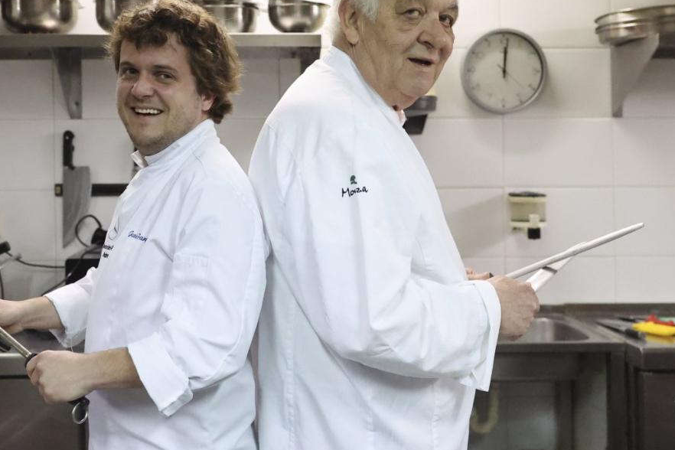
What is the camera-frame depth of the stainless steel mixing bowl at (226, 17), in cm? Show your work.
Opposite edges: (196, 4), (255, 4)
Actual span across the view ~ 18.1 cm
Span in pixels = 255 - 196 = 59 px
Focal length ~ 840 px
Depth = focal length * actual span / span in pixels = 840 * 18.1 / 59 = 257.7 cm
